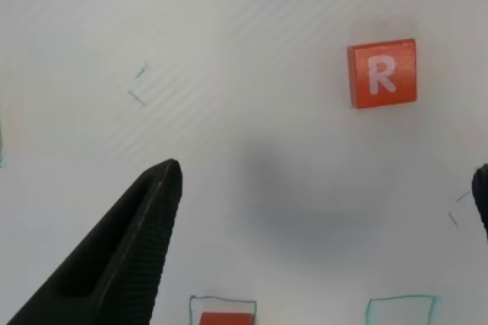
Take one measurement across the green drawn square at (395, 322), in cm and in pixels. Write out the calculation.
Actual size ≈ 4.3 cm
Opposite edges: (365, 322), (431, 322)
Size in the image = 431 − 365 = 66 px
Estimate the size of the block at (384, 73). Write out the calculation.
Actual size ≈ 3.0 cm
Opposite edges: (349, 78), (415, 70)
Size in the image = √((415 − 349)² + (78 − 70)²) = 66 px
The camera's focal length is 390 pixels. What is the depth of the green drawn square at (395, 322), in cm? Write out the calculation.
Distance from the camera = focal length × actual size ÷ size in the image = 390 × 4.3 ÷ 66 = 25.4 cm
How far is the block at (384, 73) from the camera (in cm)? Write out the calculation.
Distance from the camera = focal length × actual size ÷ size in the image = 390 × 3.0 ÷ 66 = 17.7 cm
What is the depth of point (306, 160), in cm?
21.0
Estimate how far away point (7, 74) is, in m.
0.186
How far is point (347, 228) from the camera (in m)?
0.225
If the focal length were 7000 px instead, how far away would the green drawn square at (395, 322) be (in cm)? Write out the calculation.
Distance from the camera = focal length × actual size ÷ size in the image = 7000 × 4.3 ÷ 66 = 456.1 cm
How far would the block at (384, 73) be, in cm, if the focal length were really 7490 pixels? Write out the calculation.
Distance from the camera = focal length × actual size ÷ size in the image = 7490 × 3.0 ÷ 66 = 340.5 cm
